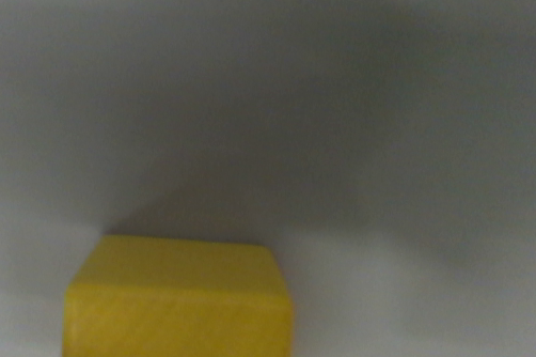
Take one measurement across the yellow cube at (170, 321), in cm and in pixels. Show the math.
Real size ≈ 4.4 cm
Opposite edges: (63, 321), (292, 321)
Size in pixels = 292 - 63 = 229 px
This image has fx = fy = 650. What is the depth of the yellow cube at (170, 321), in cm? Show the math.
Distance from the camera = focal length * real size / size in pixels = 650 * 4.4 / 229 = 12.5 cm
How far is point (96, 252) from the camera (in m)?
0.149
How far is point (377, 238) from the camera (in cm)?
16.6
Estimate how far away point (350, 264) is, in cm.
16.6
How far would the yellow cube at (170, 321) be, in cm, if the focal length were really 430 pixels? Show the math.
Distance from the camera = focal length * real size / size in pixels = 430 * 4.4 / 229 = 8.3 cm
